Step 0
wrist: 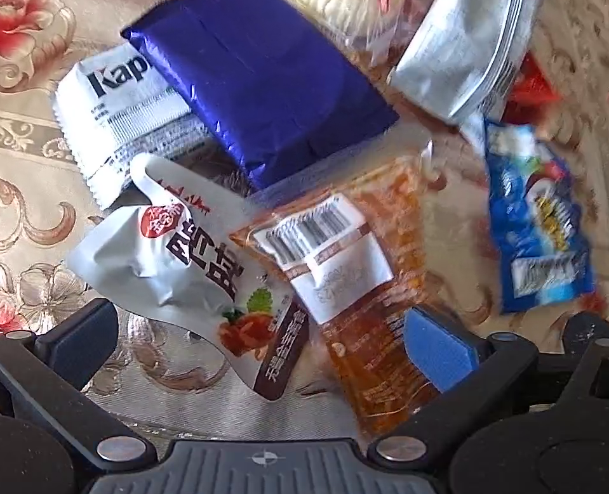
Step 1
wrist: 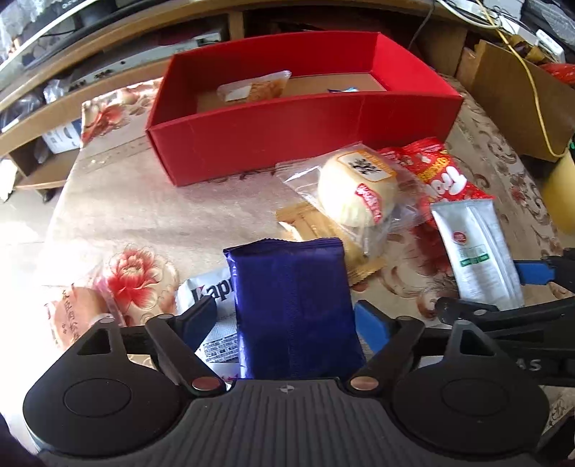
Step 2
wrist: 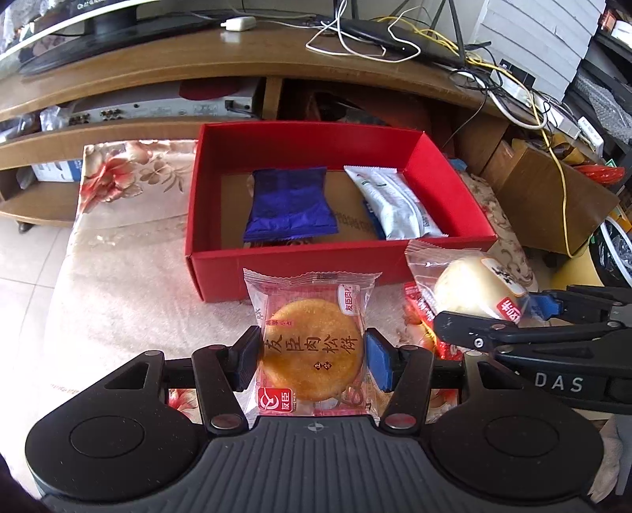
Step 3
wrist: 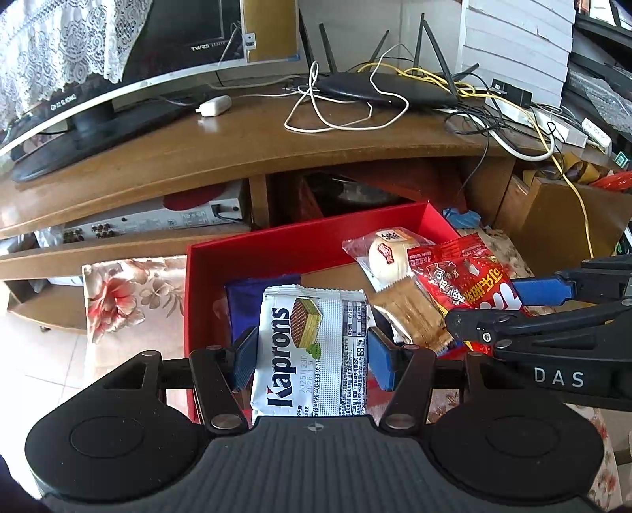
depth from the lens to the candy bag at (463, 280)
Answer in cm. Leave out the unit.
16.3
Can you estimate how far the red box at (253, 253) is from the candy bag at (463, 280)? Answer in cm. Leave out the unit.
21.5
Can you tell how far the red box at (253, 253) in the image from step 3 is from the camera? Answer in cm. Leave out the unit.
31.1
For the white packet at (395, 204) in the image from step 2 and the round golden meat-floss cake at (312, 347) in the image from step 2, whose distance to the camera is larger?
white packet
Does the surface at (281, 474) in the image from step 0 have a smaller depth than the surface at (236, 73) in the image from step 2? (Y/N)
Y
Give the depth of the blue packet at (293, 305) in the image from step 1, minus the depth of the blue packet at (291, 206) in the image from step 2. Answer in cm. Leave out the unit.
-11.8
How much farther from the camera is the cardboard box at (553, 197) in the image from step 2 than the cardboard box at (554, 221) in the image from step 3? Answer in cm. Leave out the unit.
5.7
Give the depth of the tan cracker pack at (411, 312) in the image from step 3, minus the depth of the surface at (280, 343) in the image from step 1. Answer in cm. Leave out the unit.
12.0
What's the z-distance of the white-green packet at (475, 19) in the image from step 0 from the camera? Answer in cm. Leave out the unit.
19.0
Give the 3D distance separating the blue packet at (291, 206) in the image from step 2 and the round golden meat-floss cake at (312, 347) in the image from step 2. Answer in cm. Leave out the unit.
15.1
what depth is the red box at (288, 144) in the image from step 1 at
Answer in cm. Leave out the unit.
21.1
